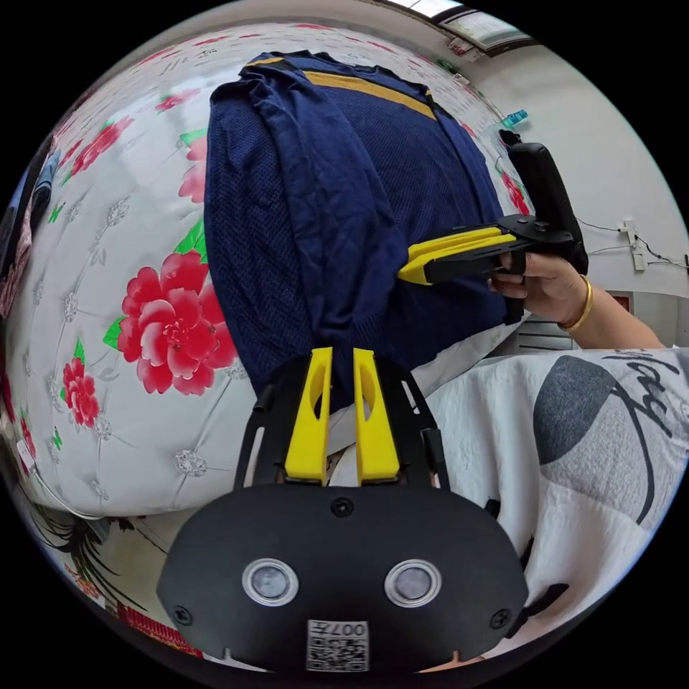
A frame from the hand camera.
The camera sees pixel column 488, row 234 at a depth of 0.153 meters.
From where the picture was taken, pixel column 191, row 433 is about 0.151 meters away.
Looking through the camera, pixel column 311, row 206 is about 0.179 meters away.
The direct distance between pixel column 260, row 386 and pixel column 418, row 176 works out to 0.362 meters.
